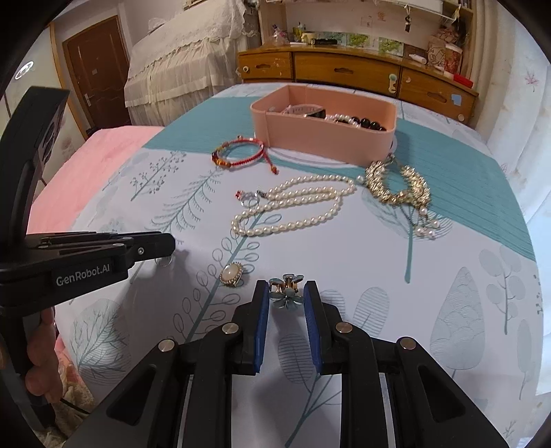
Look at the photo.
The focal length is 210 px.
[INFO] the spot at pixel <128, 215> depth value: 8.1 inches.
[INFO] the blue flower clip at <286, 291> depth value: 4.9 inches.
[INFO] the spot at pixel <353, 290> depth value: 5.4 inches.
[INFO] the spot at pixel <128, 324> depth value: 5.1 inches.
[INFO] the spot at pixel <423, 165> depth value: 8.4 inches.
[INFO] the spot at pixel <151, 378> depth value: 1.9 inches.
